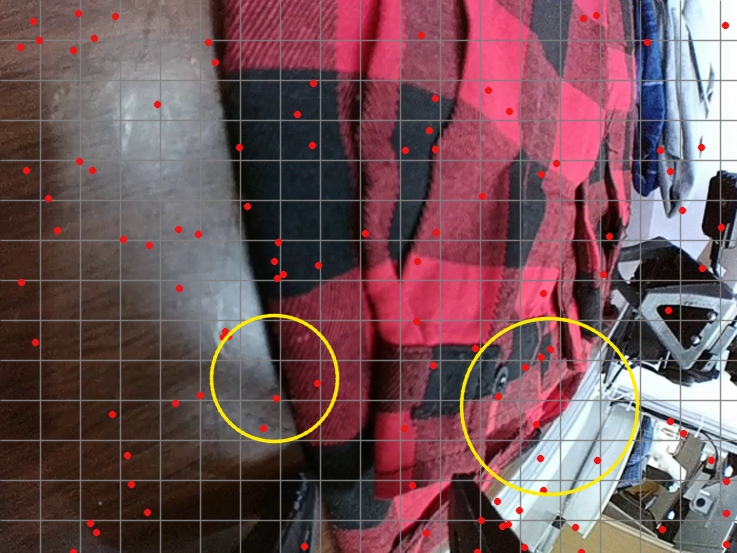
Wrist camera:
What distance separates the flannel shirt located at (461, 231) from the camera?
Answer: 9.3 cm
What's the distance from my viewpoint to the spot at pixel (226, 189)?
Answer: 6.2 cm
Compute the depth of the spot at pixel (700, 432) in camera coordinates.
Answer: 55.5 cm
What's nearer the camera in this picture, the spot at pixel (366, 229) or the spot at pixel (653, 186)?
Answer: the spot at pixel (366, 229)
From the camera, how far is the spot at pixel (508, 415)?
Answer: 13.9 cm
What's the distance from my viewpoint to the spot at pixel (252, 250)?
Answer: 6.8 cm
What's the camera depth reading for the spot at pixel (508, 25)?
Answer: 8.6 cm
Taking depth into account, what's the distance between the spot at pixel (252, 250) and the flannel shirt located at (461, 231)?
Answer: 5.1 cm
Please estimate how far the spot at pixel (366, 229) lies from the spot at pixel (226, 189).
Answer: 2.7 cm
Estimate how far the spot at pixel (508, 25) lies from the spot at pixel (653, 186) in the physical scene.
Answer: 31.9 cm
